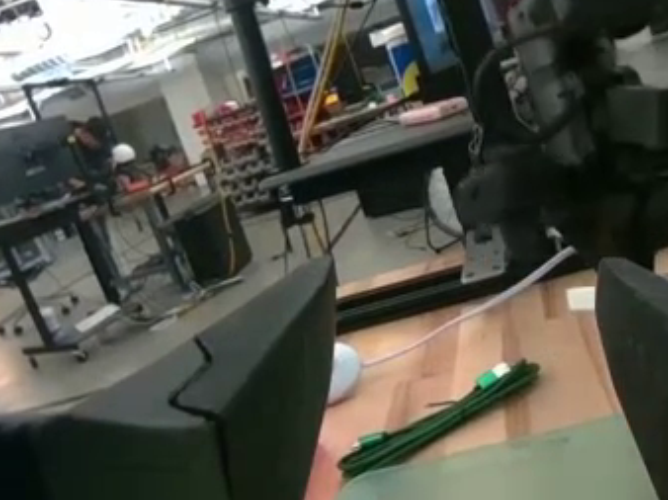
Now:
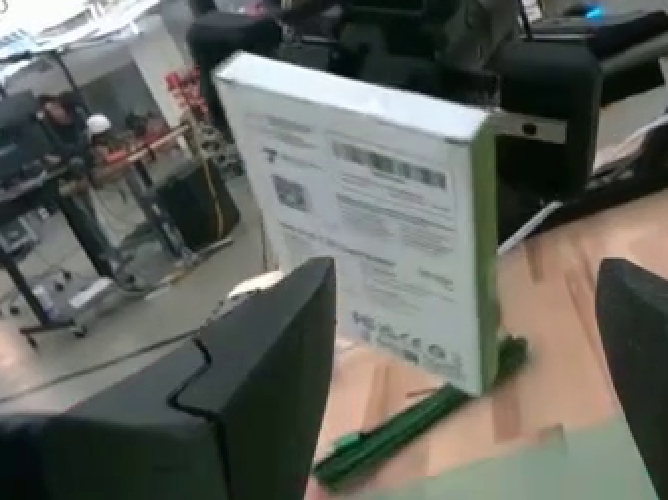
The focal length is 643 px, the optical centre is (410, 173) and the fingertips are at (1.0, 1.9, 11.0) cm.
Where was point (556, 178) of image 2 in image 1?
[571, 216]
